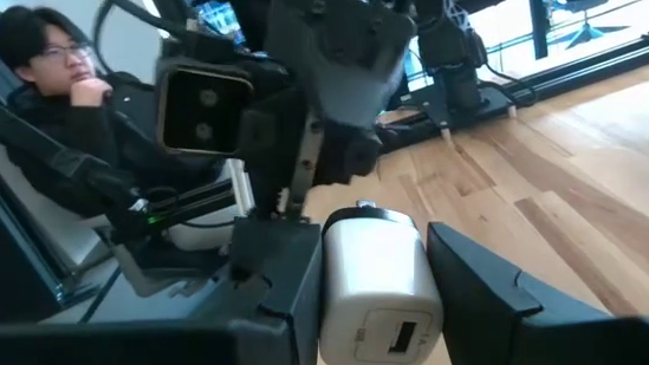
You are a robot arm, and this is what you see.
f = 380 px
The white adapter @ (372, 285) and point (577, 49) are 80 centimeters apart.
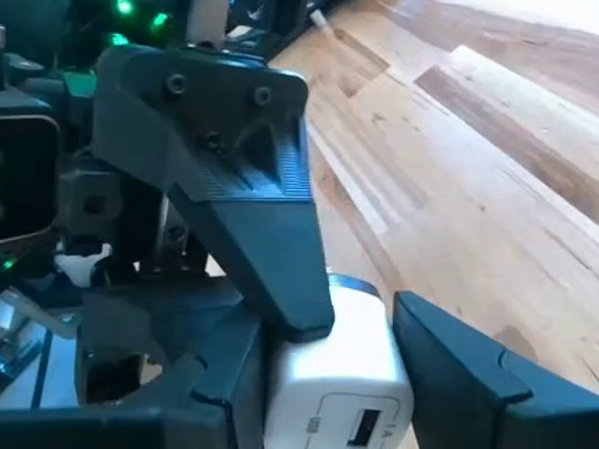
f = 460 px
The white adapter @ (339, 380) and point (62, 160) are 11 centimeters apart.
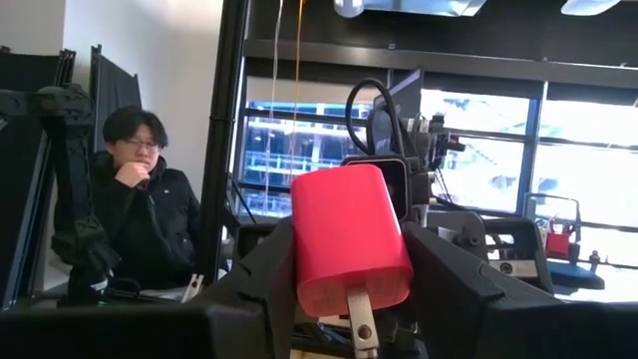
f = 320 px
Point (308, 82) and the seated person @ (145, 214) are 269 centimeters apart.
